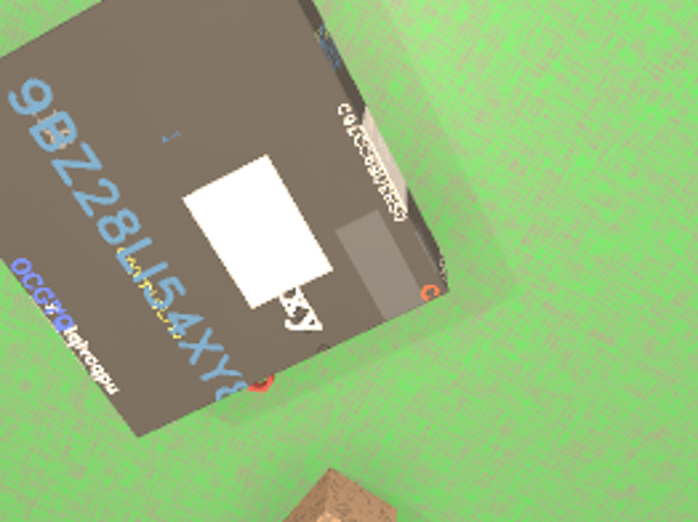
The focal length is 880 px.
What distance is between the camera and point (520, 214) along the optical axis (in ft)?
1.287

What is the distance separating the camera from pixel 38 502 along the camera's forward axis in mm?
456

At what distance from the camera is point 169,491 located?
1.478ft

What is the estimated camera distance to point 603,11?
14.29 inches

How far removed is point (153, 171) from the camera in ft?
1.146

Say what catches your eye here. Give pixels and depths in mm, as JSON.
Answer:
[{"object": "box", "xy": [187, 182], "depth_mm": 350}]

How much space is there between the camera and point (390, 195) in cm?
34.7
